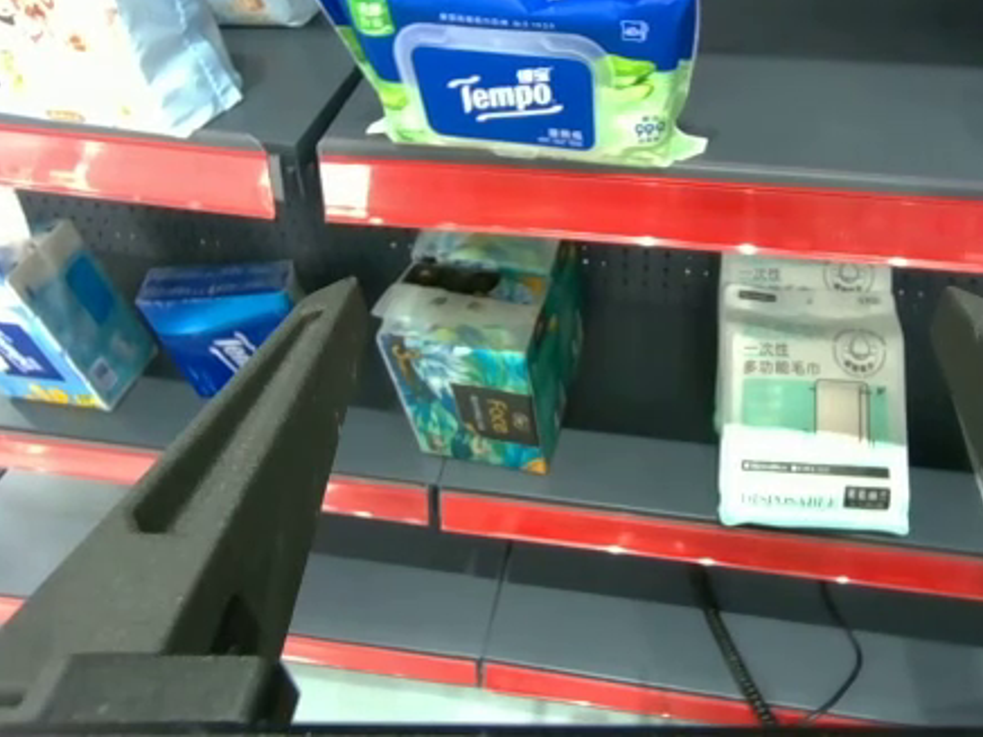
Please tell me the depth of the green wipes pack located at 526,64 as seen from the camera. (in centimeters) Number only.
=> 35.4
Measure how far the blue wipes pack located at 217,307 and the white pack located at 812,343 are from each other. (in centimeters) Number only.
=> 55.1
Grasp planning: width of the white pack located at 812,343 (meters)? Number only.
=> 0.163
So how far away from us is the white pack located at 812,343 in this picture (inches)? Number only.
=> 27.3
